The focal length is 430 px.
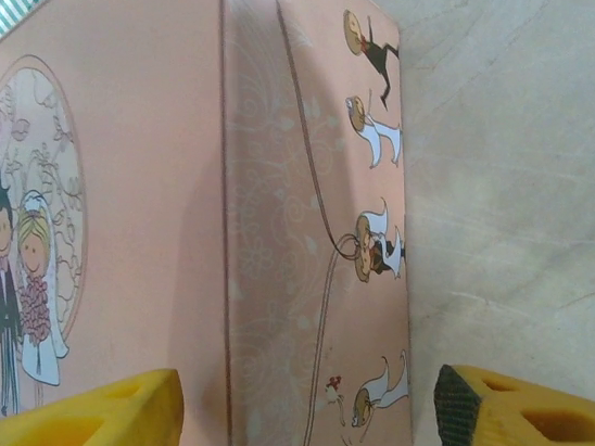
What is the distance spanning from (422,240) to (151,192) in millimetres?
93

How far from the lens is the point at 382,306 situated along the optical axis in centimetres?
13.7

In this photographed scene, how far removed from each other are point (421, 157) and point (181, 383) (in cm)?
10.8

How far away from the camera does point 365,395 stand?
0.417ft

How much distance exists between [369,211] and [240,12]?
0.223 ft

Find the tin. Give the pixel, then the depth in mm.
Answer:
[124, 186], 118 mm

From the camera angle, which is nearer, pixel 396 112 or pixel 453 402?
pixel 453 402

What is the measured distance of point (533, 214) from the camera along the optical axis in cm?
12.9

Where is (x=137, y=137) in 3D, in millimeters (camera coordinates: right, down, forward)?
(-42, -23, 114)

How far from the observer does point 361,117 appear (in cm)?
13.2

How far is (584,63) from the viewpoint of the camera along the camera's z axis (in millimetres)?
121

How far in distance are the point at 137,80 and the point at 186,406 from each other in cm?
8.3

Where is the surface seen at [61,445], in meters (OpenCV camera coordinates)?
(-0.040, 0.038, 0.072)

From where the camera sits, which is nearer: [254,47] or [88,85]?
[254,47]

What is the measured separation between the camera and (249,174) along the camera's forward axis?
3.69 inches

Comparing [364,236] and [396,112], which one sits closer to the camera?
[364,236]

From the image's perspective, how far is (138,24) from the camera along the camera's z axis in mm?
113

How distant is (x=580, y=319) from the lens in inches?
4.78
